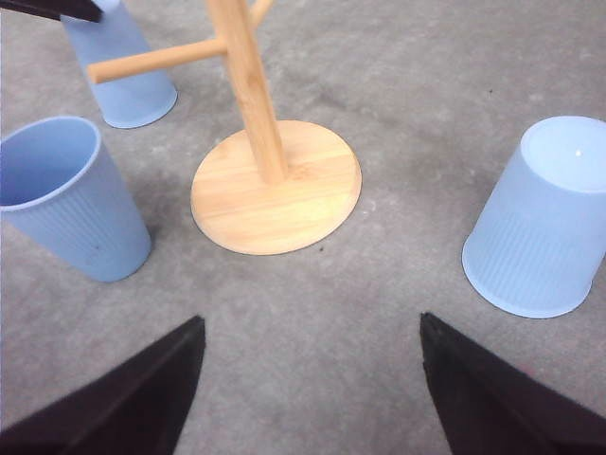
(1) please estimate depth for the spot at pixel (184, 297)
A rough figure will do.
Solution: About 32 centimetres
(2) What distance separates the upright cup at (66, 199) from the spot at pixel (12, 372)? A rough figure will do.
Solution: About 14 centimetres
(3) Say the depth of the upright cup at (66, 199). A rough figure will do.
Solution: About 26 centimetres
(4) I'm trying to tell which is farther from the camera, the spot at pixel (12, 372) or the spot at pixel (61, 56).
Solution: The spot at pixel (61, 56)
